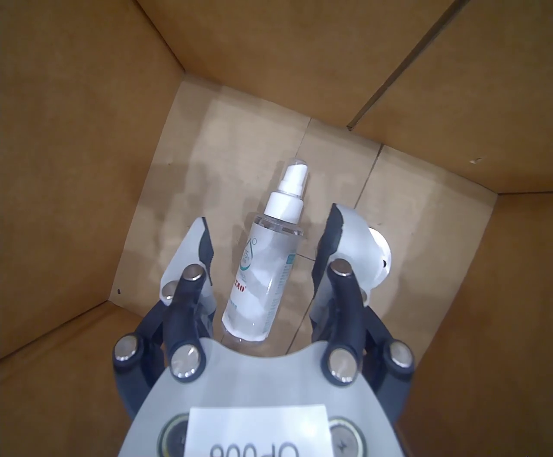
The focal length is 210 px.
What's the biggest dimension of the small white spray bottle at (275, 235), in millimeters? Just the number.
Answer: 134
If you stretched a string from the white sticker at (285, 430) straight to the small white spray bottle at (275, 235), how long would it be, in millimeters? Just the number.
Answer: 101
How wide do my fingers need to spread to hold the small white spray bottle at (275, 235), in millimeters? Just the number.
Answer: 35
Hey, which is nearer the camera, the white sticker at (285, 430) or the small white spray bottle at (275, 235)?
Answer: white sticker
